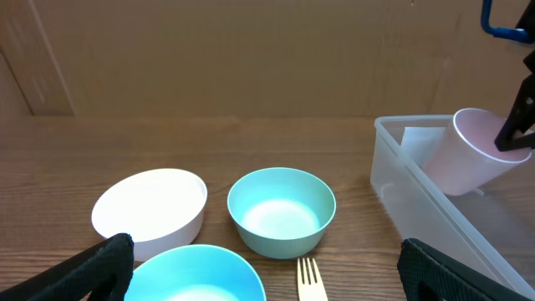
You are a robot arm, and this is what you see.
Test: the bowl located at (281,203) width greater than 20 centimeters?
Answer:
no
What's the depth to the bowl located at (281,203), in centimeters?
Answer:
about 35.3 centimeters
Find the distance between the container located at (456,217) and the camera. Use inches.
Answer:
about 8.3 inches
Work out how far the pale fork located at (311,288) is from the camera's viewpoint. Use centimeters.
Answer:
about 25.5 centimeters
